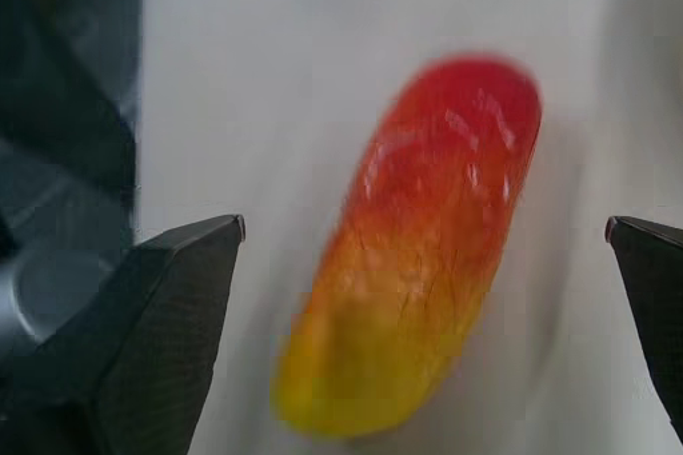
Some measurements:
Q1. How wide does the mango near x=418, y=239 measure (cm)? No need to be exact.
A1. 4

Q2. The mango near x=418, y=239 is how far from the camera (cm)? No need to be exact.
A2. 13

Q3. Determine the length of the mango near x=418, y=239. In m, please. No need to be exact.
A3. 0.12

